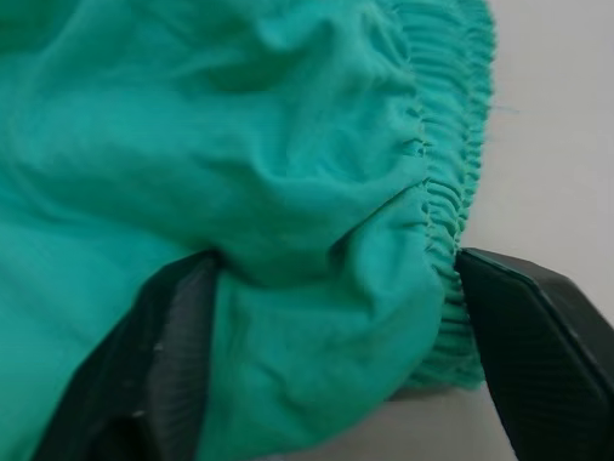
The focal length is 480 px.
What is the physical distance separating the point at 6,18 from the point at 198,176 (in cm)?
5.6

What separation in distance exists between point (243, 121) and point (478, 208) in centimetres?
5.4

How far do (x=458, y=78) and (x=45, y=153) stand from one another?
0.09m

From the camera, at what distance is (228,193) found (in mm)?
88

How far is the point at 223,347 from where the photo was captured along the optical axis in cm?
9.0

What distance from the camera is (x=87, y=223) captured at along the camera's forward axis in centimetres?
9.6

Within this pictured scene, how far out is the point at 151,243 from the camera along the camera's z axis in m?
0.10

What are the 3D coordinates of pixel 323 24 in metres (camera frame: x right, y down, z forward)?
(0.003, -0.039, 0.090)

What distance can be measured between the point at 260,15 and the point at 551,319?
7.1 centimetres

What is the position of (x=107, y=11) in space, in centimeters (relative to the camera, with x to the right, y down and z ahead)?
(-3.8, -4.2, 8.9)

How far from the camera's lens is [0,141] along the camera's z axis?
0.10 m

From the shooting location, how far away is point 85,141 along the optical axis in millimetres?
90

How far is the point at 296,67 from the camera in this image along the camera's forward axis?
91mm

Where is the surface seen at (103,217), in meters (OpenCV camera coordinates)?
(-0.042, -0.003, 0.096)

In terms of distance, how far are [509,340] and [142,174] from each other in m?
0.07

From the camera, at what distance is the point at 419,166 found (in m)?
0.09

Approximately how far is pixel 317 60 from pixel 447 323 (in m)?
0.06

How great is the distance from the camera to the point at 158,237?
96 mm
